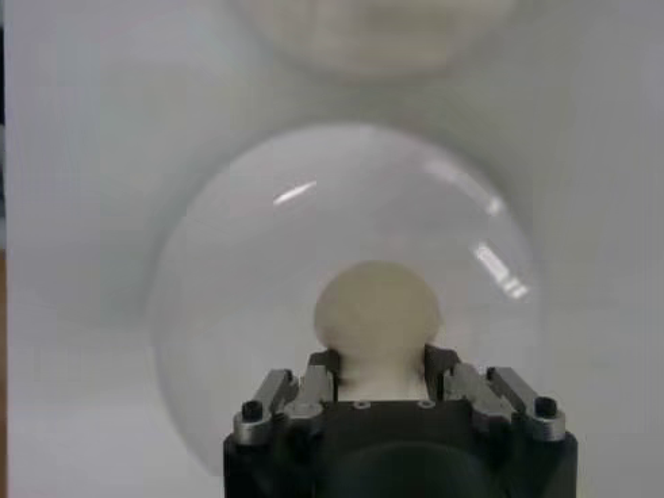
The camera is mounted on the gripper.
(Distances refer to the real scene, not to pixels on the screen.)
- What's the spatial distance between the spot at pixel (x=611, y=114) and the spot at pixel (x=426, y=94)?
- About 17.8 centimetres.
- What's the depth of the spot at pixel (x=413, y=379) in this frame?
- About 21.6 centimetres.
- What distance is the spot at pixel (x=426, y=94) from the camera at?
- About 38.7 centimetres.
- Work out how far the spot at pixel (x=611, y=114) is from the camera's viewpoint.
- About 39.6 centimetres.
